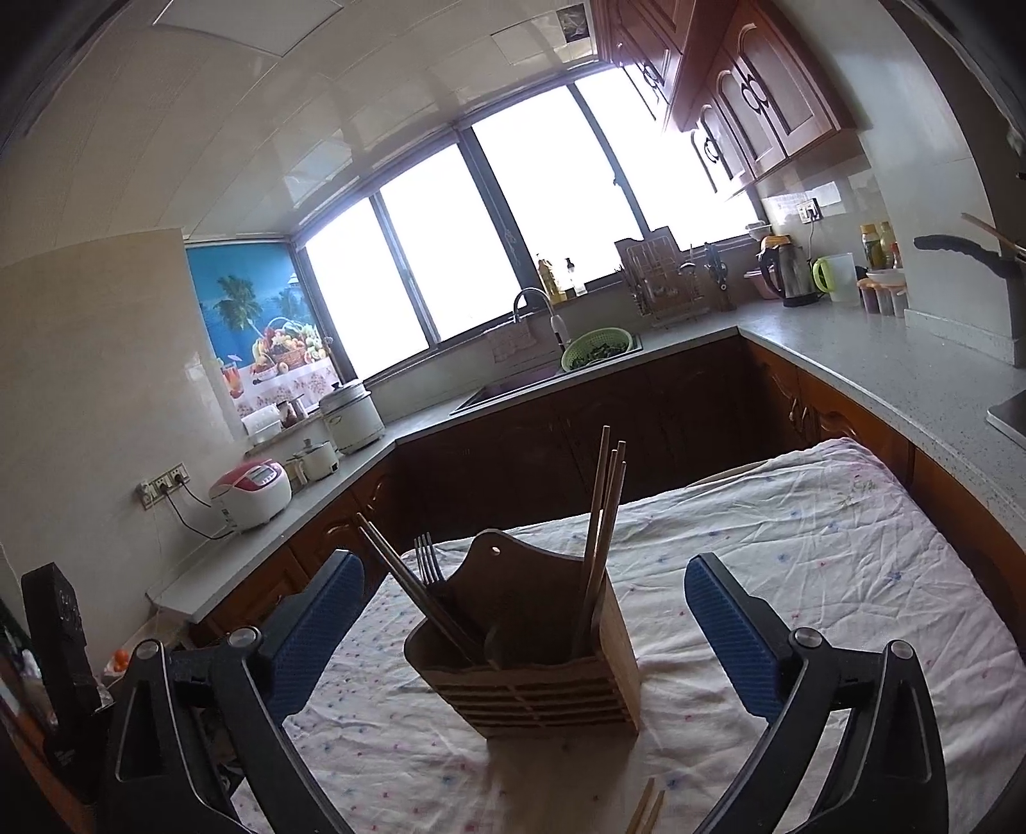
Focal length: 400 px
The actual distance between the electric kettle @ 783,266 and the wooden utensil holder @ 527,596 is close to one hundred forty centimetres.
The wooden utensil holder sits twenty-seven centimetres from the camera.
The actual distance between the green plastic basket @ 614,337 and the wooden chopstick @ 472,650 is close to one hundred forty-eight centimetres.
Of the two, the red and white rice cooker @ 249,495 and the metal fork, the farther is the red and white rice cooker.
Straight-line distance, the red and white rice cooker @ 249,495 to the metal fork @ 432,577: one hundred fifteen centimetres.
